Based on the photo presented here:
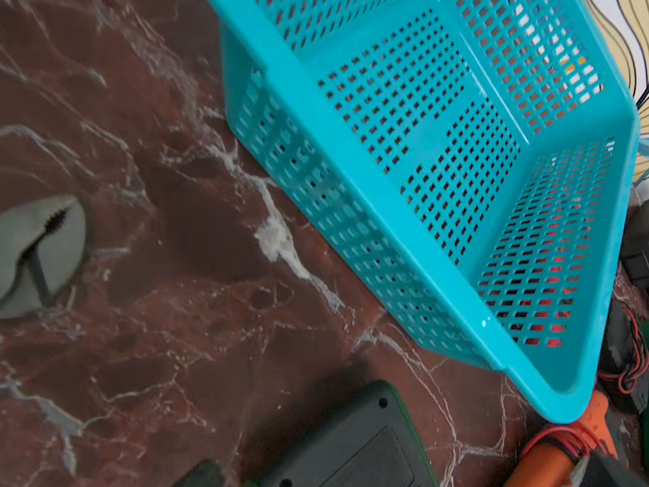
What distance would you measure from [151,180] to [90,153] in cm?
2.5

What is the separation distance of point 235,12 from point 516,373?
0.541ft

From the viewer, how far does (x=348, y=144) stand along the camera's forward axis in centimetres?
14.0

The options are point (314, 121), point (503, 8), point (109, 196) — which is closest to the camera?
point (314, 121)

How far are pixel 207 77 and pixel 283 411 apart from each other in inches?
7.18

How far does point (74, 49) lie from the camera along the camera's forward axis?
212mm

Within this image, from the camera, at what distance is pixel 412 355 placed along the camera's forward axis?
9.91 inches

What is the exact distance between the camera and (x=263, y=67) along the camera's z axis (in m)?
0.13

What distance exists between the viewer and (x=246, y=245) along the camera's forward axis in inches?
8.76

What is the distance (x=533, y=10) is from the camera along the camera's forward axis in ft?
1.11

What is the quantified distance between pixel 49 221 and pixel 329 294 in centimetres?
13.1

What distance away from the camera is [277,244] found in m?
0.23

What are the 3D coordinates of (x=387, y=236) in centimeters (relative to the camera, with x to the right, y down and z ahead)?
(2.5, -0.2, 14.0)

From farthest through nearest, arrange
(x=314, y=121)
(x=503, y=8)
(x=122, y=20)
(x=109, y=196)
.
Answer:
(x=503, y=8) → (x=122, y=20) → (x=109, y=196) → (x=314, y=121)

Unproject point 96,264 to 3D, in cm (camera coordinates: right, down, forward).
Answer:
(-9.6, 0.9, 19.0)

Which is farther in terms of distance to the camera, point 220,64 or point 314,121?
point 220,64

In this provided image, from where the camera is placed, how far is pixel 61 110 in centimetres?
20.3

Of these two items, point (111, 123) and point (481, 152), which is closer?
point (111, 123)

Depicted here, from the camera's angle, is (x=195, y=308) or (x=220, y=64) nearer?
(x=195, y=308)

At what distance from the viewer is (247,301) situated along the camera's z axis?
21.4 cm

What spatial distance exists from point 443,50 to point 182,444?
36.4 cm

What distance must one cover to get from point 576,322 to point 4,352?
26.5cm

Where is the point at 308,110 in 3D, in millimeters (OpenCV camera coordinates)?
(-4, -43, 136)
